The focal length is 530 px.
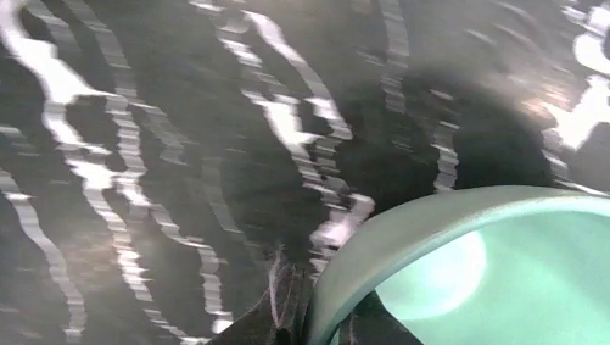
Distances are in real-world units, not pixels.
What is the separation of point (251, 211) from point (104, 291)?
0.06 m

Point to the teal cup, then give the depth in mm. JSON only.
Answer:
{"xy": [530, 284], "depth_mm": 156}

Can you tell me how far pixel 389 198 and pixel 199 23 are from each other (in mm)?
77

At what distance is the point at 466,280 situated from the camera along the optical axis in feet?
0.55

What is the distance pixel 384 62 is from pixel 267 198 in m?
0.06

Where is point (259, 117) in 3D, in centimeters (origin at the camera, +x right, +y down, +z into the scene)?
(-1.3, -1.6, 16.4)

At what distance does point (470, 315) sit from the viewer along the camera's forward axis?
0.547 ft

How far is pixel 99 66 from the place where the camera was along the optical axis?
0.17 metres

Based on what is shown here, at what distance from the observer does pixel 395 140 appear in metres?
0.16

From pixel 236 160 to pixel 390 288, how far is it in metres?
0.06

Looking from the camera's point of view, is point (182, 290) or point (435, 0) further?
point (182, 290)

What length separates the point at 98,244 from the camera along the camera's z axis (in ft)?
0.61

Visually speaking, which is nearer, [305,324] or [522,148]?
[305,324]

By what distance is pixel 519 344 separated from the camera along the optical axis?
15.5 cm

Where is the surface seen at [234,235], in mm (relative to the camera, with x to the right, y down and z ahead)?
(-23, 21, 179)

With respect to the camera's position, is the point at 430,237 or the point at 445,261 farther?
the point at 445,261

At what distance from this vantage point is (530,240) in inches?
6.07

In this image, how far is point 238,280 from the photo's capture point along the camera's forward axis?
0.18 meters
